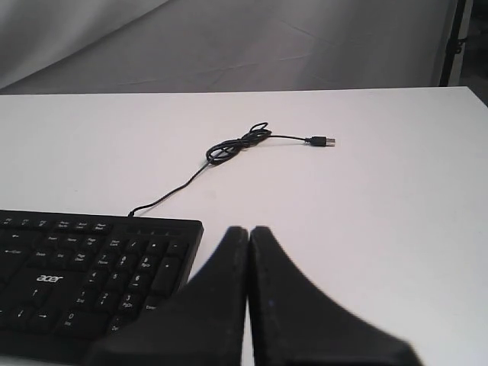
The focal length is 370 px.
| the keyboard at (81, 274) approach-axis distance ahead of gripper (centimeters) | 17 |
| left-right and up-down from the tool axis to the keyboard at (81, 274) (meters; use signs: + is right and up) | [-0.14, -0.12] |
